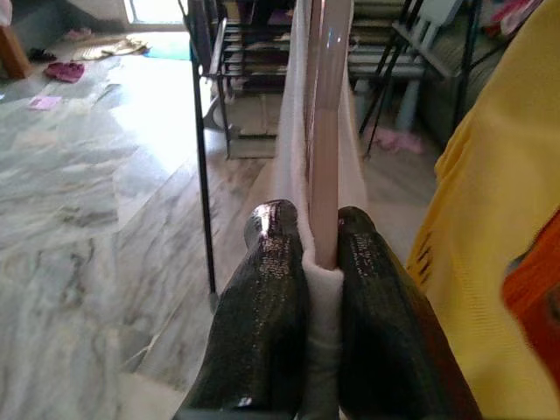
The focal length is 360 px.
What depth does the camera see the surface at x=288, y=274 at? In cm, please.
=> 6.3
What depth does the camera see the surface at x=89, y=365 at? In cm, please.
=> 79.2
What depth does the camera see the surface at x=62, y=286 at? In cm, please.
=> 93.1
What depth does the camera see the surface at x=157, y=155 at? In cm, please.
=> 136.6
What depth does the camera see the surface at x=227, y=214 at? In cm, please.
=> 115.0
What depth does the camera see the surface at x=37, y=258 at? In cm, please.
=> 99.2
